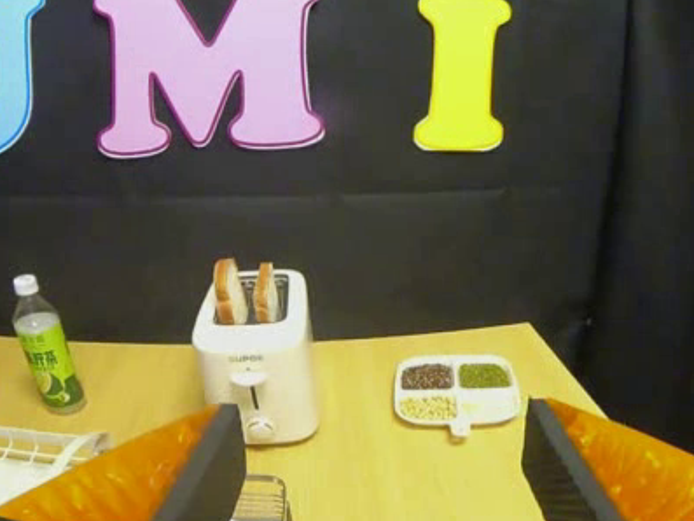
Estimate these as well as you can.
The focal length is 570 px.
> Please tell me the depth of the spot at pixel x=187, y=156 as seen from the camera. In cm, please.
I'd estimate 84.8 centimetres.
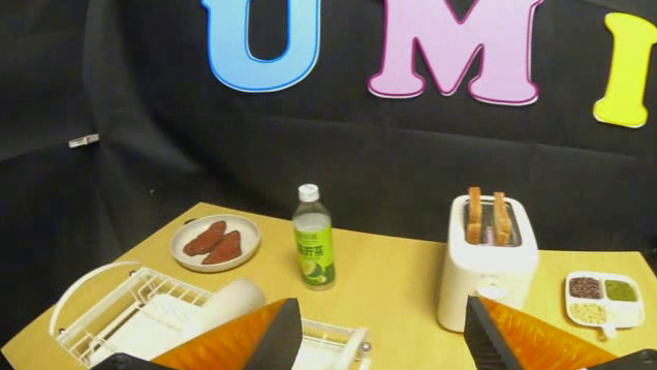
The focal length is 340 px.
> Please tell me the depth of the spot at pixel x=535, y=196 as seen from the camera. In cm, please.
I'd estimate 66.1 centimetres.
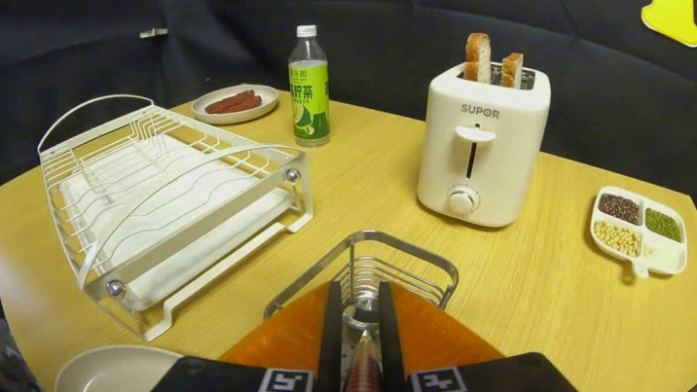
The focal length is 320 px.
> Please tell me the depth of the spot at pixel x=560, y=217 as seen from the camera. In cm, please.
I'd estimate 33.8 centimetres.
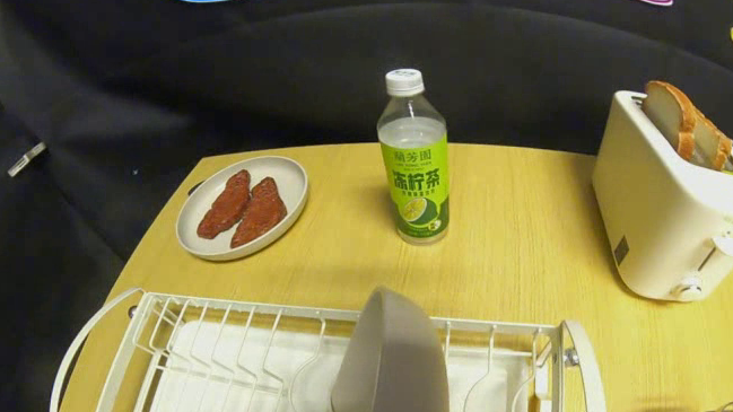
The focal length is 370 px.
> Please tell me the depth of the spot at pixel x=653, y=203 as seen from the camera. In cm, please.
I'd estimate 26.0 centimetres.
